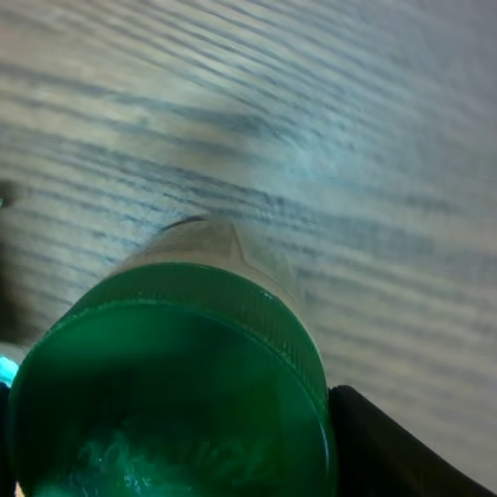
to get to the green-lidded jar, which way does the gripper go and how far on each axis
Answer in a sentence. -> Your fingertips get to the green-lidded jar if you move the hand 2 millimeters left, 21 millimeters up and 18 millimeters back.
